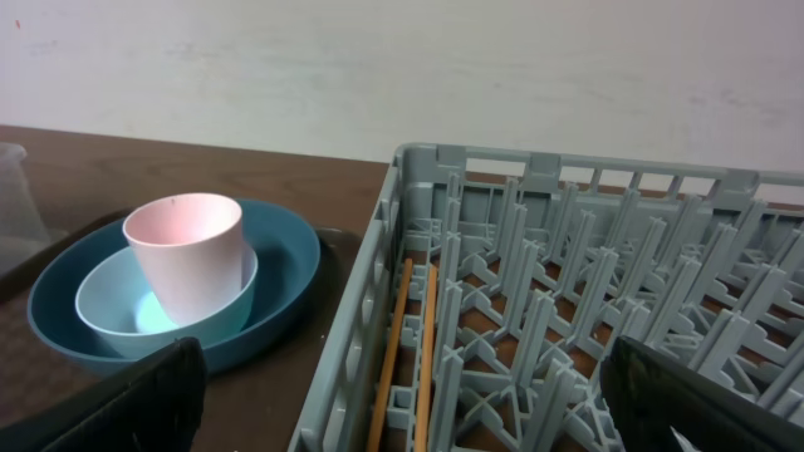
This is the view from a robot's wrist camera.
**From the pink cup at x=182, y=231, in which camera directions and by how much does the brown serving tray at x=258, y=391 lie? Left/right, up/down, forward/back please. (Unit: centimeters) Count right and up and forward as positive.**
7.3, -10.6, -4.2

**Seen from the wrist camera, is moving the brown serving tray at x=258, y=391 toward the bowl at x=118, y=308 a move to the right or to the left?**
left

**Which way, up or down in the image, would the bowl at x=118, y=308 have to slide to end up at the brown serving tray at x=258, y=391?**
down

